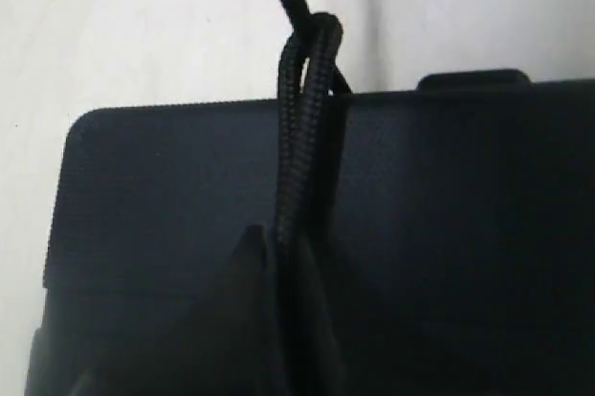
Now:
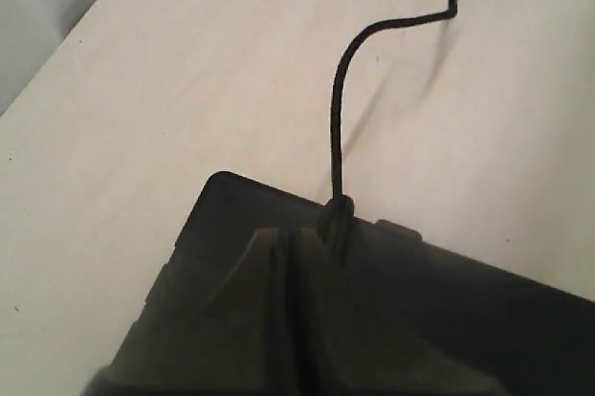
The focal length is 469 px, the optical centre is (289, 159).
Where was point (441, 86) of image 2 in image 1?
out of view
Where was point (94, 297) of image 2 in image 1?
out of view
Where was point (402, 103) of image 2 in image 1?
out of view
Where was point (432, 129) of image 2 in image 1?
out of view
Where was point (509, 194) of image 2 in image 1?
out of view
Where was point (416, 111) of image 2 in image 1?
out of view
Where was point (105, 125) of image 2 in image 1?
out of view
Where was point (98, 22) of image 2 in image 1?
out of view
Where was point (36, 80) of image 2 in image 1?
out of view
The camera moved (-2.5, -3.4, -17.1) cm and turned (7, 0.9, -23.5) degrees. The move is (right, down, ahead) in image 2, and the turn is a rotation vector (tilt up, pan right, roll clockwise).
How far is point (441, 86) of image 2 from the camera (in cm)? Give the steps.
In image 1: out of view, so can't triangulate
Depth ≈ 41.4 cm
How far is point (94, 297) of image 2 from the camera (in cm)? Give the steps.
In image 1: out of view, so can't triangulate
Depth ≈ 37.5 cm
